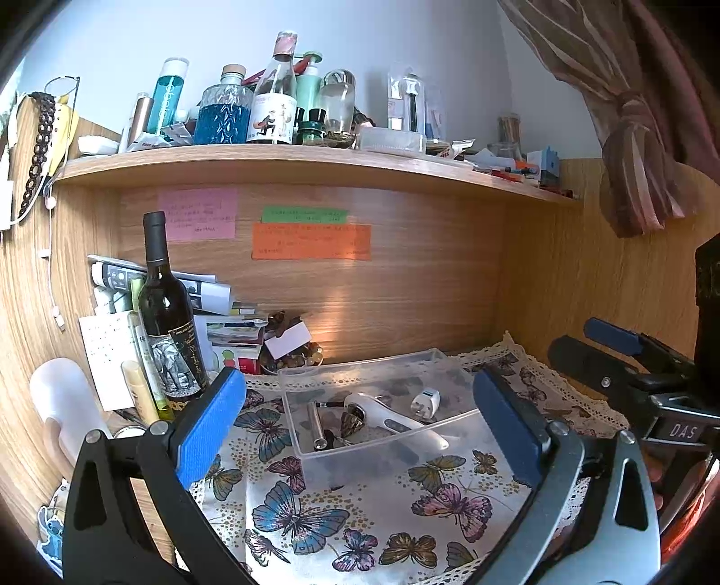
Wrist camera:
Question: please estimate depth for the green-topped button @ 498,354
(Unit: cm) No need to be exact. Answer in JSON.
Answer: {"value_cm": null}

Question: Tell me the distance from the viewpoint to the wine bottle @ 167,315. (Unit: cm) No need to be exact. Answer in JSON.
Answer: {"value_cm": 25}

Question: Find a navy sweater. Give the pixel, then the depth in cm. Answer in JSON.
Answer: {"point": null, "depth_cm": null}

